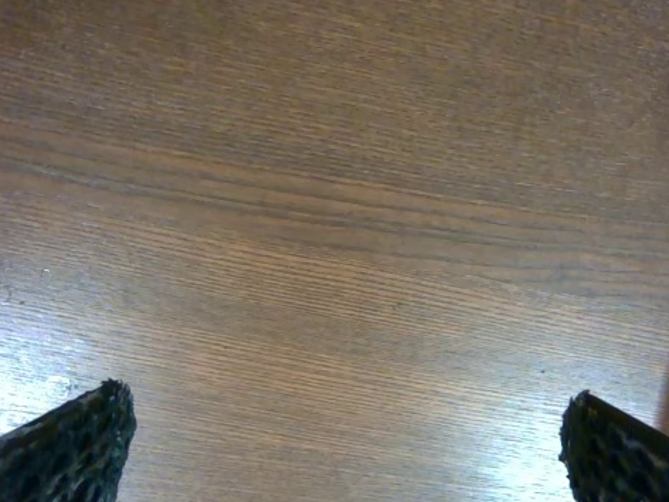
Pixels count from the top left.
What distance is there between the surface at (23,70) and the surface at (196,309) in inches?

5

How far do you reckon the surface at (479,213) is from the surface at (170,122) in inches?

6

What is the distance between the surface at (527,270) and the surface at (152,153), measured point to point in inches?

7

